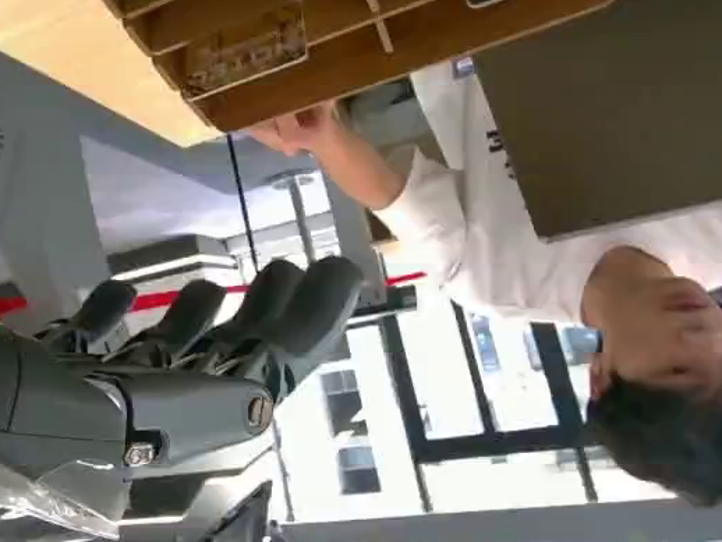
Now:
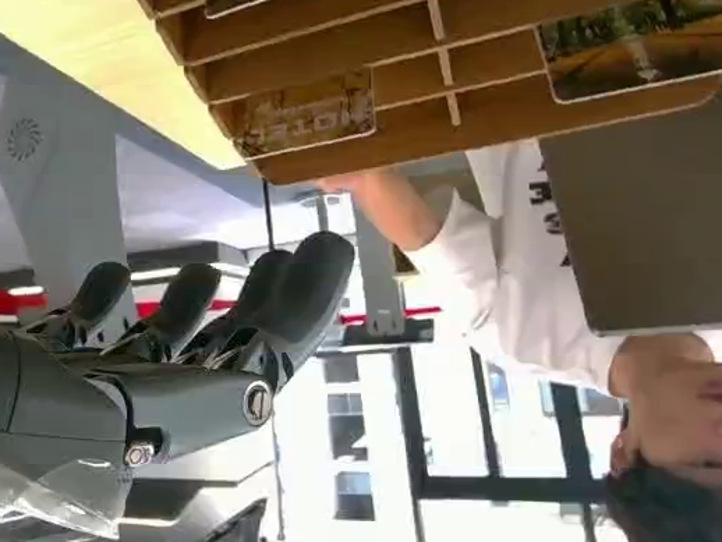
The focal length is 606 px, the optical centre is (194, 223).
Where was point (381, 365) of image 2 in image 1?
[369, 337]
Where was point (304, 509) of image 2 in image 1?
[310, 490]
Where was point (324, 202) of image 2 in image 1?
[296, 183]
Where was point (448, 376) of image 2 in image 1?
[437, 344]
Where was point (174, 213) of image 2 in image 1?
[150, 210]
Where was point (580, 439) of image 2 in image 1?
[568, 388]
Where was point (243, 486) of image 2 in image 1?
[247, 474]
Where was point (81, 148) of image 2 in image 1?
[47, 148]
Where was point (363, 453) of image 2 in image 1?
[361, 427]
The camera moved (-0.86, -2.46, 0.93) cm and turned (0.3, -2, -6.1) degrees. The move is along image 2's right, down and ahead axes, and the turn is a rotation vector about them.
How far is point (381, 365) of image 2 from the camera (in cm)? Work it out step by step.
Match in image 1: (369, 337)
Lens distortion: small
Without the rotation = (369, 337) rotated by (-0.3, 2, 6.1) degrees = (379, 361)
Shift in y = 361 - 365 = -4 px, too small to triangulate
Depth ~ 489.4 cm
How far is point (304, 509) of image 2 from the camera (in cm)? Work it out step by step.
Match in image 1: (310, 490)
Lens distortion: small
Without the rotation = (310, 490) rotated by (-0.3, 2, 6.1) degrees = (303, 508)
Shift in x = 303 - 304 = -1 px, too small to triangulate
Depth ~ 484.3 cm
